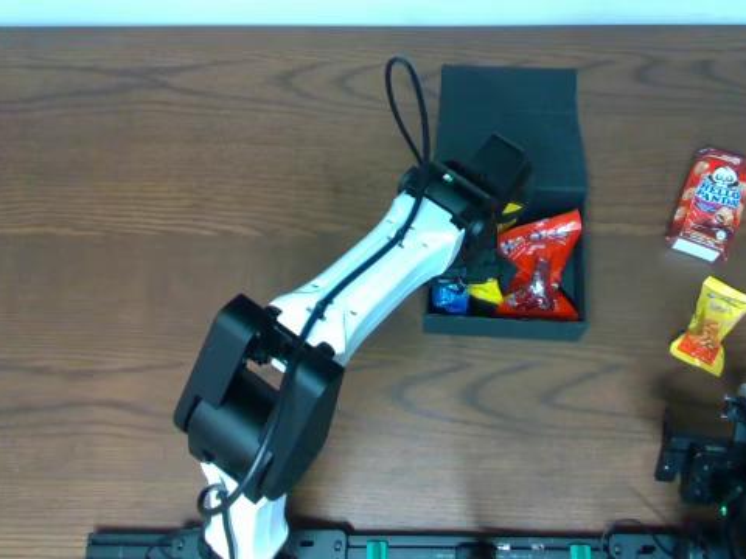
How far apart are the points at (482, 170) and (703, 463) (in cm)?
35.2
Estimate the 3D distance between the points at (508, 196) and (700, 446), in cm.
30.3
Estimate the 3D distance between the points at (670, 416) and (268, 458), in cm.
44.7
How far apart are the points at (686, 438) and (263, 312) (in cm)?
44.1
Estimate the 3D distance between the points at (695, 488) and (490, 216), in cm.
34.3
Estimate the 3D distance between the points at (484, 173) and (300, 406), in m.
0.308
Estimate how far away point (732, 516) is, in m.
0.644
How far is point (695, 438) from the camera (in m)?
0.692
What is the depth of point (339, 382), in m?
0.469
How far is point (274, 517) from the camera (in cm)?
63.9
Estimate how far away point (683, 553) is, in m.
0.709
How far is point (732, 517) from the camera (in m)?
0.642
